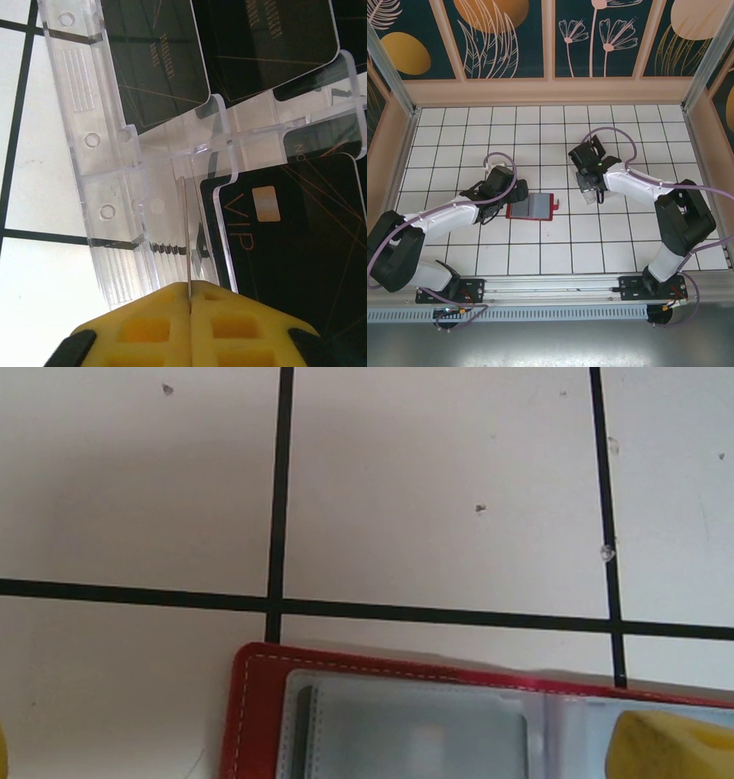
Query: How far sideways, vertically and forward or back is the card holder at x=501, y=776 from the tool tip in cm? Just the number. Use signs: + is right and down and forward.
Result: (+5.1, +5.9, +4.3)
